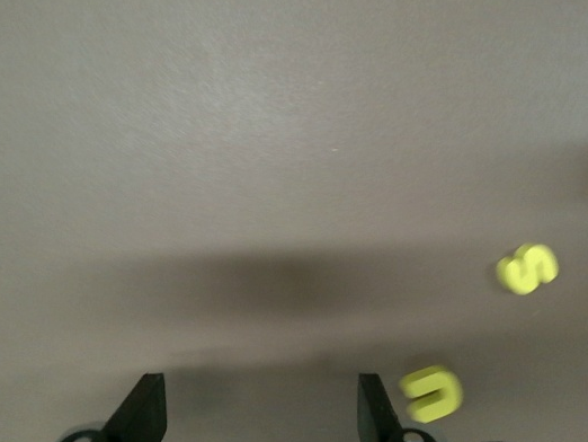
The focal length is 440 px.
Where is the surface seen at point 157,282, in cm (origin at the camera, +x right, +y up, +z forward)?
(-6.3, -2.8, 20.0)

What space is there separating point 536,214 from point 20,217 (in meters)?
0.243

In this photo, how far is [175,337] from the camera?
0.664 ft

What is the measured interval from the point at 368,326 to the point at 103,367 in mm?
127

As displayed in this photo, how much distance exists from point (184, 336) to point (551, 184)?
0.193m

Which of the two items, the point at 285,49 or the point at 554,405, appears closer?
the point at 285,49

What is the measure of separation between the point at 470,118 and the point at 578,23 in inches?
2.79

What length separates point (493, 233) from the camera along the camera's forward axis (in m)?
0.215

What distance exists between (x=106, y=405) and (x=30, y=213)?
9.5 cm

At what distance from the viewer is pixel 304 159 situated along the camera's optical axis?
203 mm

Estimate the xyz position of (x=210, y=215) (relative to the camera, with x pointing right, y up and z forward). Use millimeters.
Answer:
(-39, 2, 200)

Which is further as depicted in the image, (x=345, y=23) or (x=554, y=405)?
(x=554, y=405)

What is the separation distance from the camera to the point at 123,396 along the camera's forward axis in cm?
20.2

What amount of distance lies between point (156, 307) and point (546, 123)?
20.7 centimetres

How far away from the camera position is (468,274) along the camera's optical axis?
21.5cm

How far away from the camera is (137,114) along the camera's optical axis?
0.194 metres

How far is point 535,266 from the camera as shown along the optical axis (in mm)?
211

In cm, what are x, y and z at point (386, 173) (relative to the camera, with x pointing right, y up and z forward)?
(4.4, 2.3, 20.7)

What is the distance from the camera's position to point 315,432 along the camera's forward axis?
8.38 inches

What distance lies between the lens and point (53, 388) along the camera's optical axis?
198 millimetres
